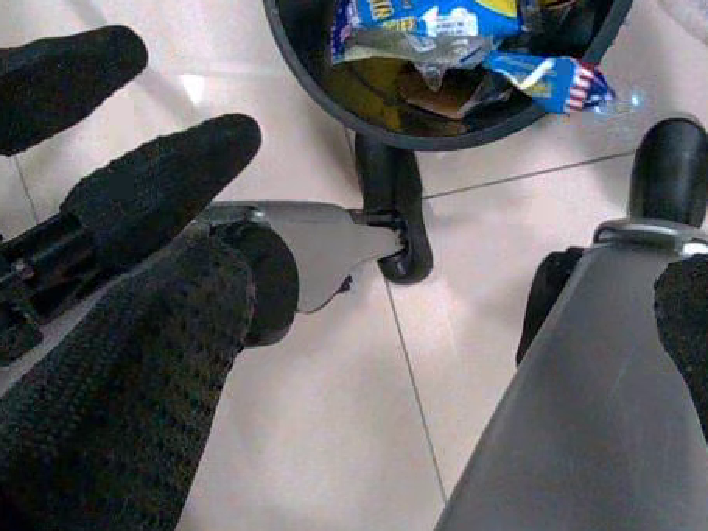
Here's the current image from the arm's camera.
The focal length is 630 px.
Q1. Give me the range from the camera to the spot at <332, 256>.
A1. 515 mm.

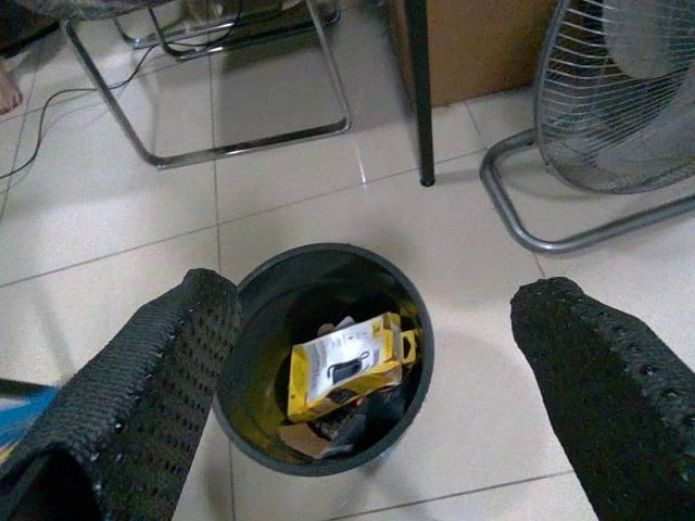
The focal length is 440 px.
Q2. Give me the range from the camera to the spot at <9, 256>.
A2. 961 mm.

